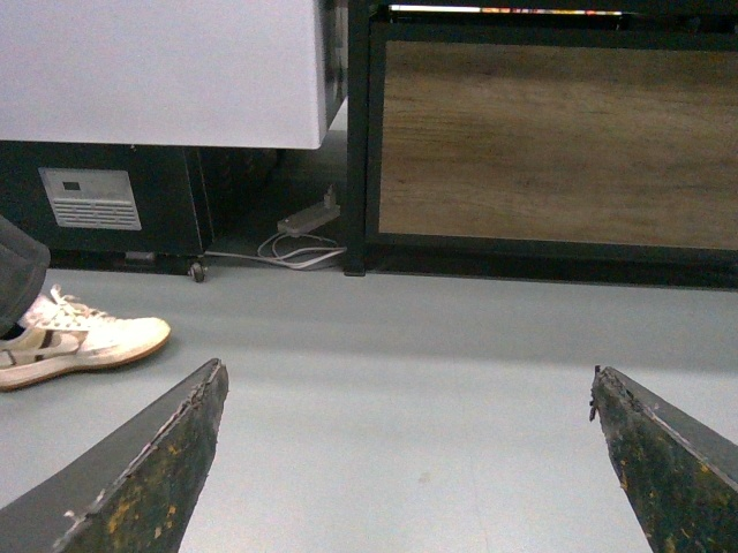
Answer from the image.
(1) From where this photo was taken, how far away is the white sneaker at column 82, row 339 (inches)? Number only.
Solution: 30.7
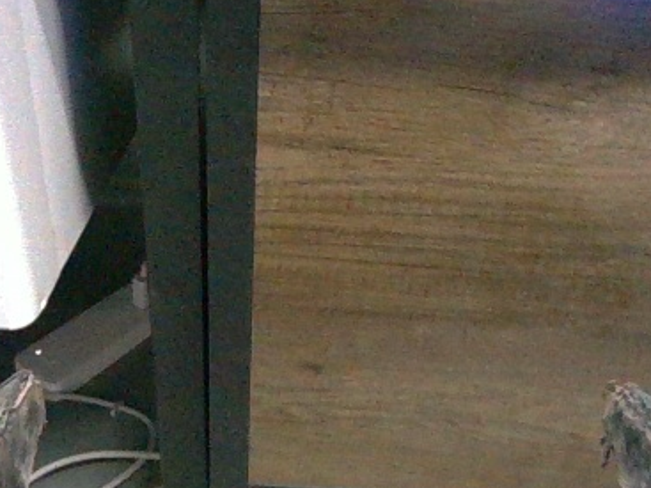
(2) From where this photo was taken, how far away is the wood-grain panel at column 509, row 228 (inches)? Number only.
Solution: 16.7
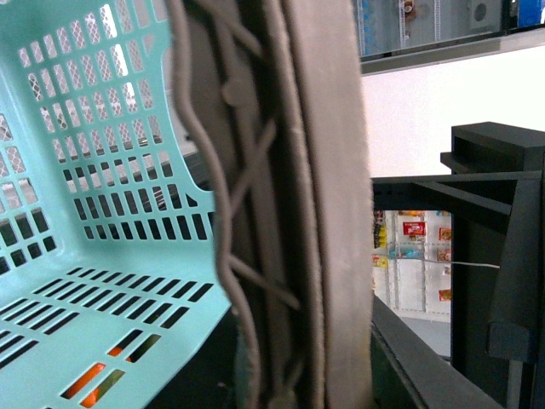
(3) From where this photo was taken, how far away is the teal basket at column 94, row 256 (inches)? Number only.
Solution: 12.8
